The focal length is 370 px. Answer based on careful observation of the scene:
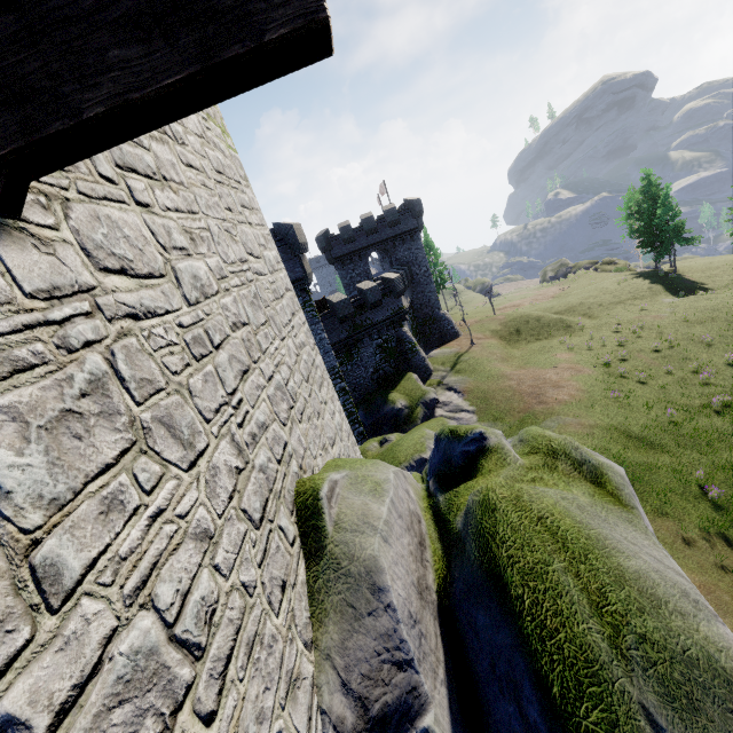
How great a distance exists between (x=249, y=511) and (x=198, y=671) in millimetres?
1183

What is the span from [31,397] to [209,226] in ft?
11.2

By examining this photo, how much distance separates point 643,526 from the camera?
17.8 feet

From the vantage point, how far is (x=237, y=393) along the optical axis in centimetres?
366

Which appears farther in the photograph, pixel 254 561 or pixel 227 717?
pixel 254 561

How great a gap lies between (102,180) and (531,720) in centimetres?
572

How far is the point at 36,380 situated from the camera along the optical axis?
5.50ft

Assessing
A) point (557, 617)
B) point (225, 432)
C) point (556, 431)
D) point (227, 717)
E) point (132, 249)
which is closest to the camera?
point (227, 717)

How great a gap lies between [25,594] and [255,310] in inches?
161

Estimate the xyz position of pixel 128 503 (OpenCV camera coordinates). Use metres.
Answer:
(-1.26, 0.73, 1.94)

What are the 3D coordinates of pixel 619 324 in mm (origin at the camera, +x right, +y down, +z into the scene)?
(24376, -4035, 35375)

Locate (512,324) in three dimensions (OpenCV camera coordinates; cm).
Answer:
(1616, -463, 4056)

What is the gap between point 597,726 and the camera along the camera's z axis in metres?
2.96

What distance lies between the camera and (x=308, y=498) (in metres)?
4.11

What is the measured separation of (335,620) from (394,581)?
78 cm

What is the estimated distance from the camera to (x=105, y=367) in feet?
6.92

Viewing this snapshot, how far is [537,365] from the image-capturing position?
100 feet

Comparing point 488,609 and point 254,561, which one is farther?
point 488,609

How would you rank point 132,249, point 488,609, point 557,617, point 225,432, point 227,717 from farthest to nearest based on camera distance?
point 488,609 → point 557,617 → point 225,432 → point 132,249 → point 227,717

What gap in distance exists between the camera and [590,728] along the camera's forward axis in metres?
2.95

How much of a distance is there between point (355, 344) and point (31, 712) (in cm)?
3079

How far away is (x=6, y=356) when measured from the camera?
5.20 ft

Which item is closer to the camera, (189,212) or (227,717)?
(227,717)
